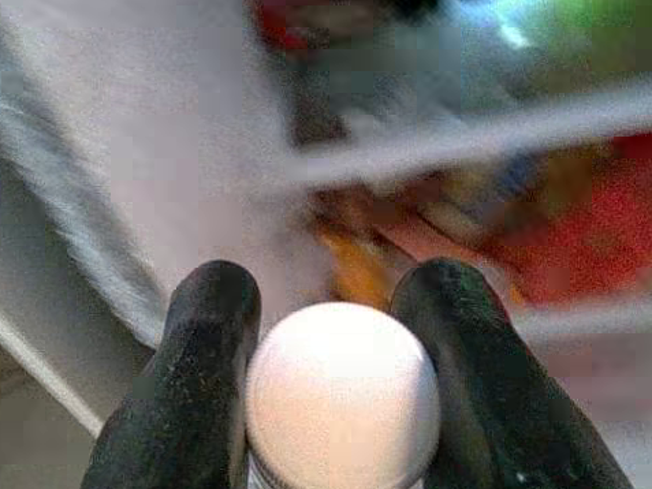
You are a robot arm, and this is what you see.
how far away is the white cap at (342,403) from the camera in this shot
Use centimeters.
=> 7.3
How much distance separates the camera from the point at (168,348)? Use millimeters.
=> 71
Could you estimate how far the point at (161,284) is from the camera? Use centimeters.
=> 30.1
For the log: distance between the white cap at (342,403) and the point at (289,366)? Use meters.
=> 0.009
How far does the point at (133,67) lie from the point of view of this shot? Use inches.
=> 11.0
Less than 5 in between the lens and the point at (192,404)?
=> Yes
